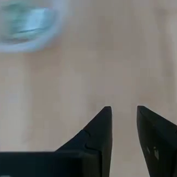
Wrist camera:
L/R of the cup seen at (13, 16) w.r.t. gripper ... left
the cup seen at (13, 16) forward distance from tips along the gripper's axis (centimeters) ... 15.1
